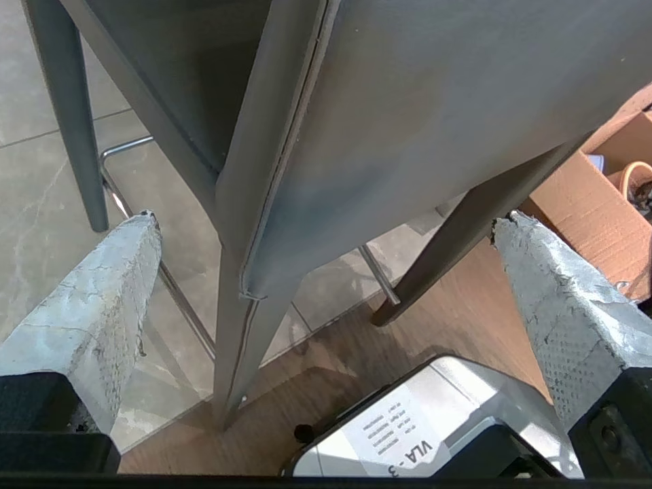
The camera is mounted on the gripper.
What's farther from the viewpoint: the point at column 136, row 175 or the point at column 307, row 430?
The point at column 136, row 175
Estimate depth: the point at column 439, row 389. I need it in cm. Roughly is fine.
56 cm
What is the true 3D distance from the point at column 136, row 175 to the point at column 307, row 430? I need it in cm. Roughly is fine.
58 cm
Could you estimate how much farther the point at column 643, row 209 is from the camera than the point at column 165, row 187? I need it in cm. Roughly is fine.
14 cm
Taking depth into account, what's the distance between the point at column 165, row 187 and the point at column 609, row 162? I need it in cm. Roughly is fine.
102 cm
